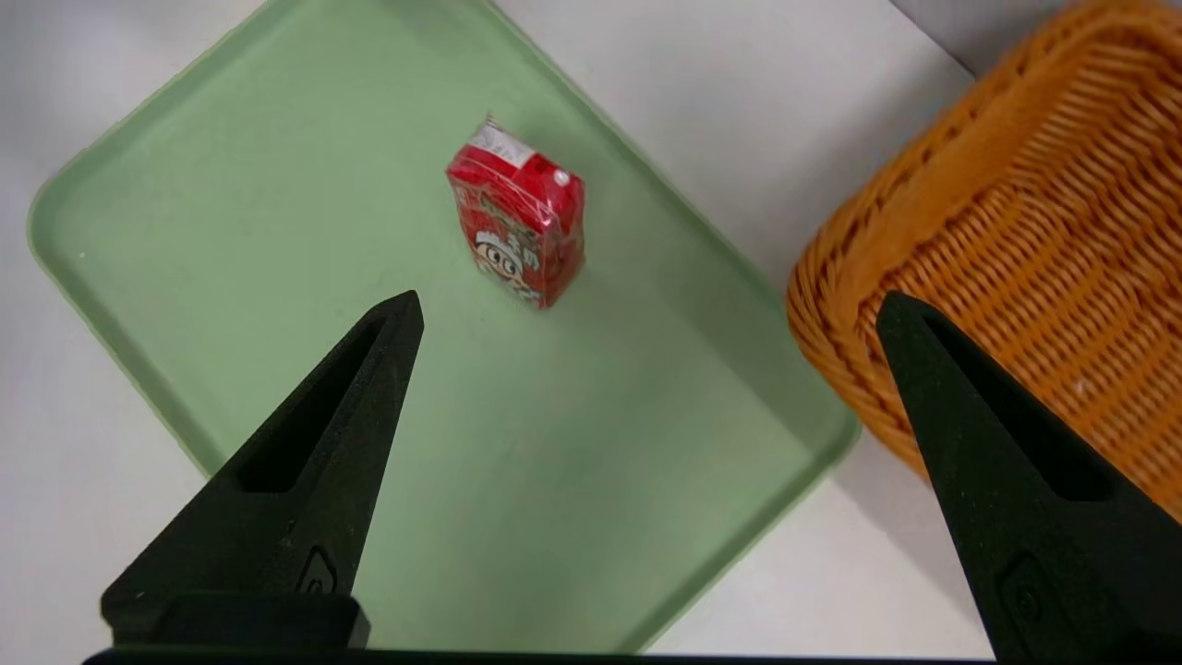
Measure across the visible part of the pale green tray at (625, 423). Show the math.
True span: about 38.7 cm
Edge pixels: (189, 68), (695, 595)
Span in pixels = sqrt((695 - 189)^2 + (595 - 68)^2) = 731 px
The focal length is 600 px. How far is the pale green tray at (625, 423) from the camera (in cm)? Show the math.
Depth = focal length * true span / span in pixels = 600 * 38.7 / 731 = 31.8 cm
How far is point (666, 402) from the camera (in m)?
0.299
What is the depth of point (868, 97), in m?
0.323
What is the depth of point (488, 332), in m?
0.307
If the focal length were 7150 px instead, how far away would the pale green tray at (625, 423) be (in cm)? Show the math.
Depth = focal length * true span / span in pixels = 7150 * 38.7 / 731 = 378.5 cm
